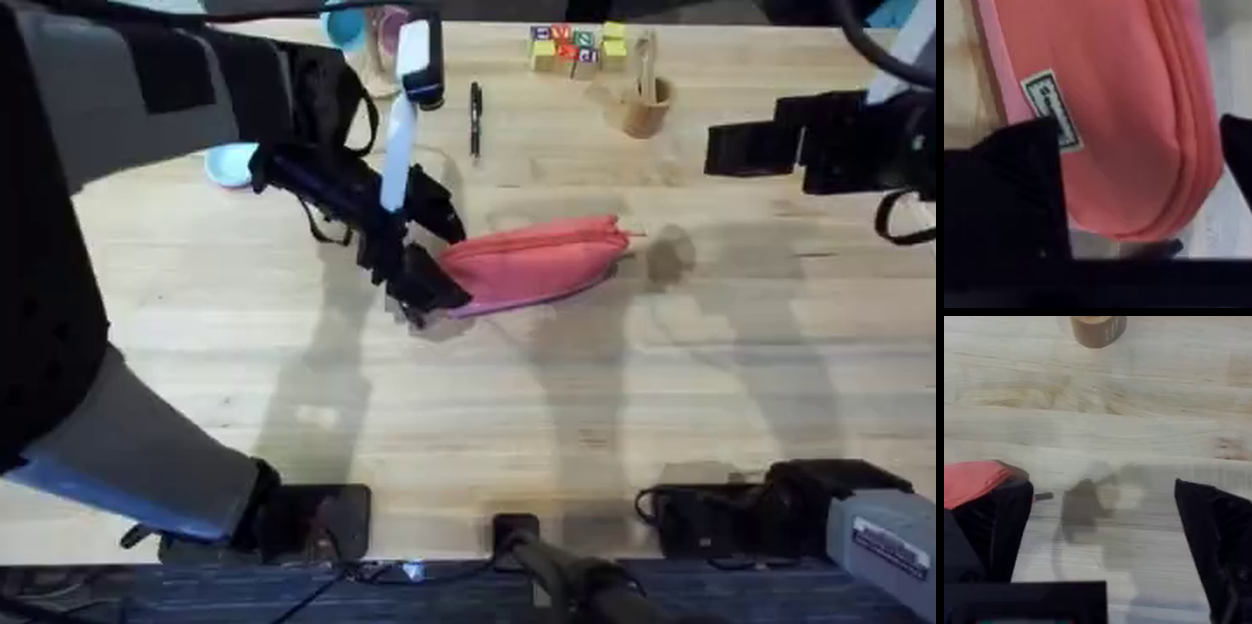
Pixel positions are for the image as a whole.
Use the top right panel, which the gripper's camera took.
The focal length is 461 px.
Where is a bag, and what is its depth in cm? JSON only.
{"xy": [1089, 14], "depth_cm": 18.0}
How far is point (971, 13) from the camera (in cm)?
24.5
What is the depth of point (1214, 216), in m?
0.265
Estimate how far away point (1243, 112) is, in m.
0.285
